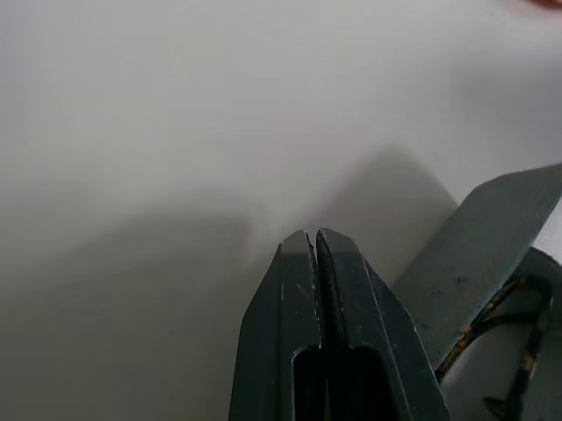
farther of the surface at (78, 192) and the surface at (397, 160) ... surface at (397, 160)
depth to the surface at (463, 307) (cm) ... 8.7
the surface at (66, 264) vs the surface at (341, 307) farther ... surface at (66, 264)
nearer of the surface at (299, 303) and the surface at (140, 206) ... surface at (299, 303)
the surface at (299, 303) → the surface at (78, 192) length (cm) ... 7.1
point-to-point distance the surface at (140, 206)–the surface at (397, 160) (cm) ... 10.1
